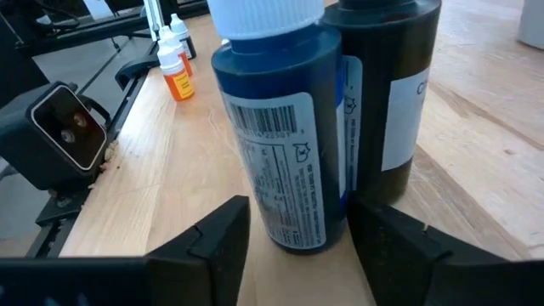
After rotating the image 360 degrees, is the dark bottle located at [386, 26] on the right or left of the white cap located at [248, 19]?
Right.
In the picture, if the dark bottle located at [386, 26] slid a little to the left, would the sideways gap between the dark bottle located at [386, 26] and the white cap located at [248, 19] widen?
No.
